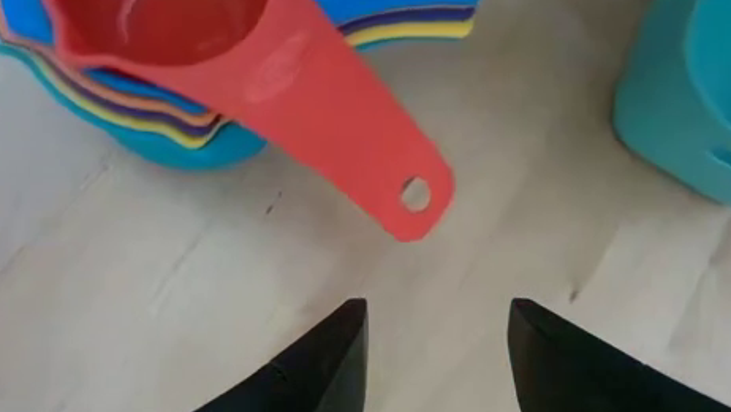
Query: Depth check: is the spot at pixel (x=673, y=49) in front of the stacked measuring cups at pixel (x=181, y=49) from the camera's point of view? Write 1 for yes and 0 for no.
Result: 0
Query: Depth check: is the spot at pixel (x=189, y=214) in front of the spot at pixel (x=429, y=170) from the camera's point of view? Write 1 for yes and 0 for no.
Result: 0
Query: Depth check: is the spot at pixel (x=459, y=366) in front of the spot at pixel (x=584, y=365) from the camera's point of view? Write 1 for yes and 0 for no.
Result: 0
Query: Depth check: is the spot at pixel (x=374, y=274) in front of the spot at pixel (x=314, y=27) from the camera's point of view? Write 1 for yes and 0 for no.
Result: 0
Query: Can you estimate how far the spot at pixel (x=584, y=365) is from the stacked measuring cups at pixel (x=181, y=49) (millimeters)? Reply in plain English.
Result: Around 140mm.
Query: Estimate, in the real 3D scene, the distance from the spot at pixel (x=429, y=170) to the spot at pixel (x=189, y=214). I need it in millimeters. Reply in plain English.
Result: Straight line: 95mm.
